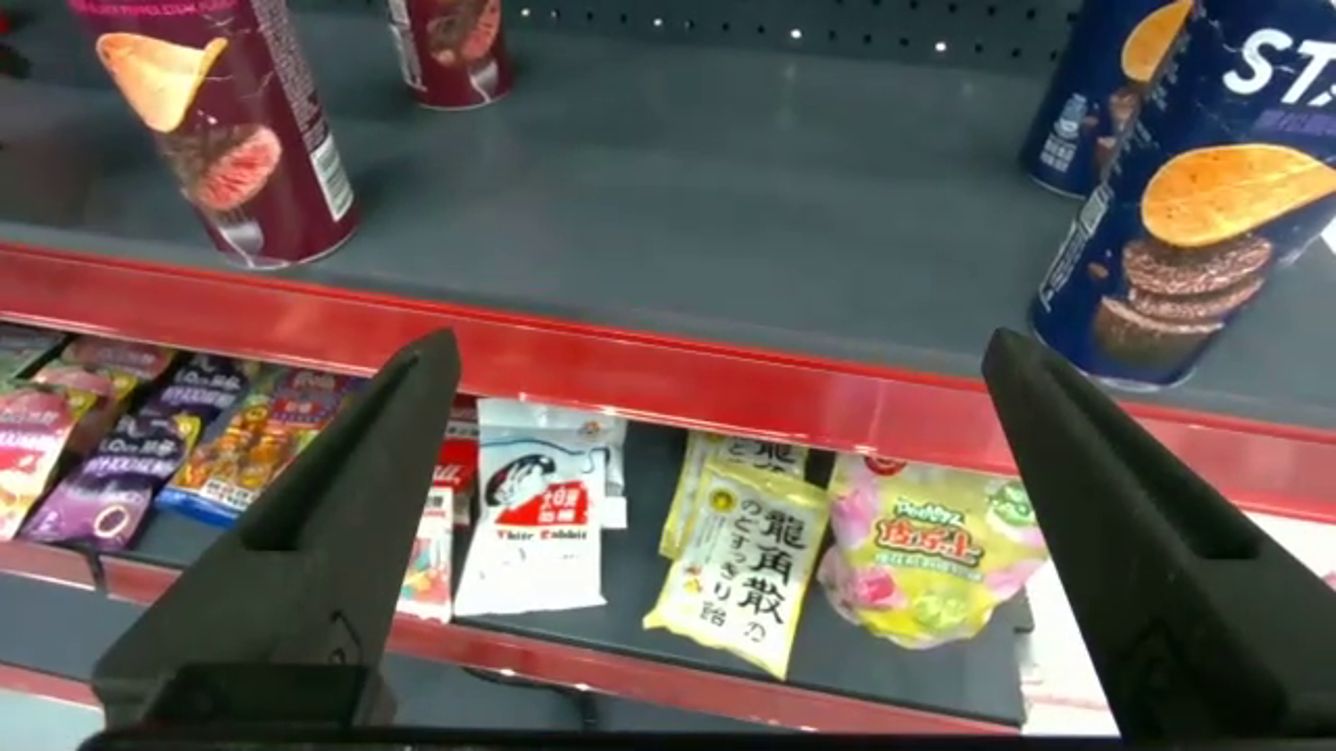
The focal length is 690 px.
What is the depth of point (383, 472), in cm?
9.6
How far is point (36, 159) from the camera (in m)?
0.395
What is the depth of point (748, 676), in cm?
62.1
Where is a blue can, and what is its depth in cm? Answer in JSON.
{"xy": [1207, 209], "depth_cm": 21.6}
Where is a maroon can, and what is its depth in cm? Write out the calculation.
Pixel: (201, 59)
Endpoints: (159, 148), (308, 67)
Apparent size = sqrt((308 - 159)^2 + (148 - 67)^2) = 170 px
Actual size ≈ 6.3 cm
Distance = focal length * actual size / apparent size = 690 * 6.3 / 170 = 25.6 cm
